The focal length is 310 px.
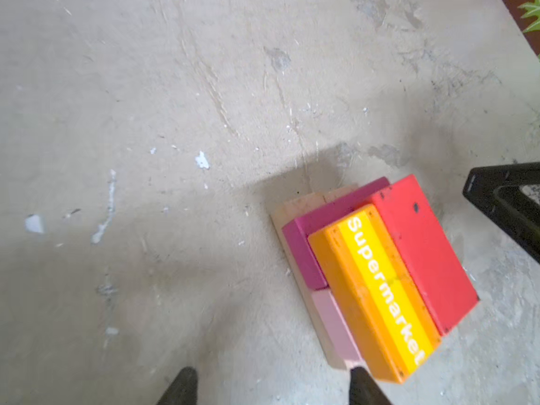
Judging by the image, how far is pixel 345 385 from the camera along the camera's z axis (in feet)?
0.48

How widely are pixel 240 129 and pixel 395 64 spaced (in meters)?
0.15

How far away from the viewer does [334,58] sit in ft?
0.71

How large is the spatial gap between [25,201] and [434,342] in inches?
6.56

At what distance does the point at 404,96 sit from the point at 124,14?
0.19m

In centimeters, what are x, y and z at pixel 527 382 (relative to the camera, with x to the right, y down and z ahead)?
(16.2, 10.6, 19.2)

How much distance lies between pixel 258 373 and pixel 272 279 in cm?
3.8

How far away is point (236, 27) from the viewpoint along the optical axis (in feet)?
0.63

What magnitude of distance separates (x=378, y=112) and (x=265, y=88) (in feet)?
0.28

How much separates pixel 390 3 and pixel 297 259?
0.24 m

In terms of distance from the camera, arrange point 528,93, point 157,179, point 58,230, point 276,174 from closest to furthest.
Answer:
point 58,230, point 157,179, point 276,174, point 528,93

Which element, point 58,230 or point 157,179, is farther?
point 157,179

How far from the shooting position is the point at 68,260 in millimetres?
121

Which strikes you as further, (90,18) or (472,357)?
(472,357)

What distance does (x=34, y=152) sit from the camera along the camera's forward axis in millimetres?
128

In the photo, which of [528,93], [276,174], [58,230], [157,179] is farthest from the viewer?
[528,93]

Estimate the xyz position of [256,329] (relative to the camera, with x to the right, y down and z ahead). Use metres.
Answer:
(-0.006, 0.053, 0.139)

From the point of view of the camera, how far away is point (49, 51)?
14.4 centimetres

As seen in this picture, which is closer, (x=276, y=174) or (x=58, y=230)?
(x=58, y=230)

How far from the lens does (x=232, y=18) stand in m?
0.19

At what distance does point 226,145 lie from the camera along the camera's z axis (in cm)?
16.3

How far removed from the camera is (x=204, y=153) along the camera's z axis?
0.16 meters

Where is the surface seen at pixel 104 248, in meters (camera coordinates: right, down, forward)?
(-0.067, 0.018, 0.127)
